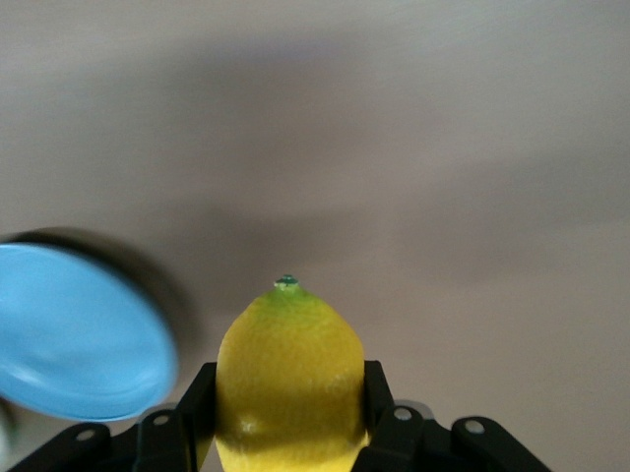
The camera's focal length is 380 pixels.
<question>Check: pixel [378, 166] nearer than 190 mm to camera? Reply YES or NO.</question>
<answer>NO.</answer>
<question>Check: pixel [391, 331] nearer than 200 mm to camera? Reply YES or NO.</question>
<answer>NO.</answer>
<question>Check: pixel [147, 189] nearer than 500 mm to camera? Reply YES or NO.</question>
<answer>YES.</answer>
